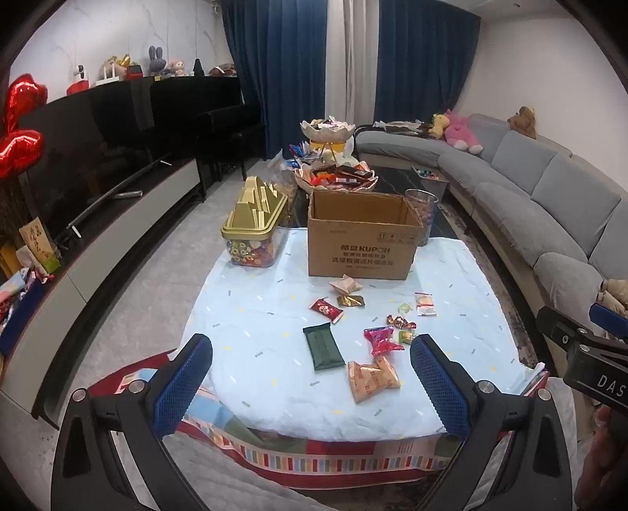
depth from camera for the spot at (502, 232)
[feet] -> I'd estimate 3.1ft.
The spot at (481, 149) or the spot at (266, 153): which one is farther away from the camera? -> The spot at (266, 153) is further away.
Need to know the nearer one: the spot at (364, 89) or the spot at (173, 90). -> The spot at (173, 90), it seems.
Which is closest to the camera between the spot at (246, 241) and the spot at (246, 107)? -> The spot at (246, 241).
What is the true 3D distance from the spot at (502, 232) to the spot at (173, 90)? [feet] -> Just about 7.7ft.
